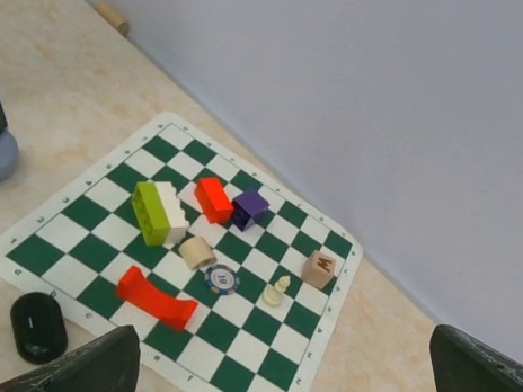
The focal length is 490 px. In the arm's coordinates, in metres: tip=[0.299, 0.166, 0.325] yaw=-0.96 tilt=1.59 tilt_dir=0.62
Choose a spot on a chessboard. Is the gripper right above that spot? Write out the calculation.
Chessboard: at (242, 357)
Spot straight below the gripper: below the picture
Offset right in the picture ~ 0.096 m
Offset up in the picture ~ 0.179 m
Picture right, in the arm's axes = (cos(yaw), sin(yaw)) = (cos(-0.96), sin(-0.96)) = (0.574, -0.819)
Picture up, in the arm's axes = (-sin(yaw), cos(yaw)) = (0.819, 0.574)
Move = offset right * picture right + offset up * picture up = 0.096 * (0.574, -0.819) + 0.179 * (0.819, 0.574) = (0.202, 0.024) m
Target = tip + move = (0.299, 0.166) + (0.202, 0.024) = (0.501, 0.190) m
Distance to move = sqrt(0.202**2 + 0.024**2) = 0.203 m
Lined up (within 0.02 m)? 0.203 >= 0.02, so no
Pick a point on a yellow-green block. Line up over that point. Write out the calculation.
Yellow-green block: at (147, 202)
Spot straight below the gripper: below the picture
Offset right in the picture ~ -0.039 m
Offset up in the picture ~ 0.313 m
Picture right, in the arm's axes = (cos(yaw), sin(yaw)) = (cos(-0.96), sin(-0.96)) = (0.574, -0.819)
Picture up, in the arm's axes = (-sin(yaw), cos(yaw)) = (0.819, 0.574)
Move = offset right * picture right + offset up * picture up = -0.039 * (0.574, -0.819) + 0.313 * (0.819, 0.574) = (0.234, 0.212) m
Target = tip + move = (0.299, 0.166) + (0.234, 0.212) = (0.533, 0.378) m
Distance to move = sqrt(0.234**2 + 0.212**2) = 0.316 m
Lined up to begin with (within 0.02 m)? 0.316 >= 0.02, so no
